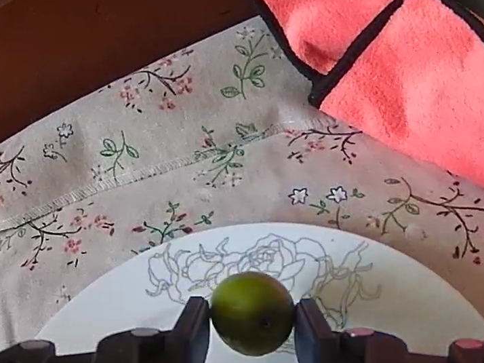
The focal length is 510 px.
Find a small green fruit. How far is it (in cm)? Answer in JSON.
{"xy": [251, 321], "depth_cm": 13.3}
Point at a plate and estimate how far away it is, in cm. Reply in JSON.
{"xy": [426, 285], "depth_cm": 17.8}
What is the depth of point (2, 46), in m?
0.263
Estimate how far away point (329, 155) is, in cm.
26.0
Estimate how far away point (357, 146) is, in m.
0.261
